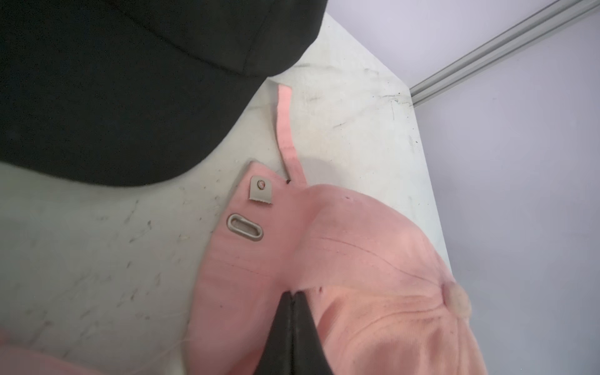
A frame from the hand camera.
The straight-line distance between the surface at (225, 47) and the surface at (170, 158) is 6.9cm.
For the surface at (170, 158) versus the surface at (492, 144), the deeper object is the surface at (492, 144).
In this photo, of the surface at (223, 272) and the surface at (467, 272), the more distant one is the surface at (467, 272).
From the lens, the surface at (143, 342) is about 9.7cm away.
